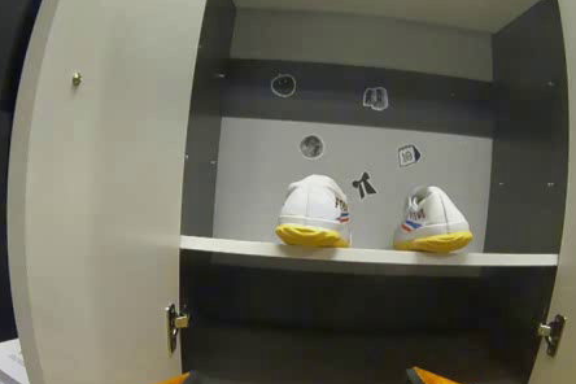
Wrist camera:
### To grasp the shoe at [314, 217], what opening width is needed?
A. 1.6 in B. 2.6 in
B. 2.6 in

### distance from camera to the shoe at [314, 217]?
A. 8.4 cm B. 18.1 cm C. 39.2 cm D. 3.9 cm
C. 39.2 cm

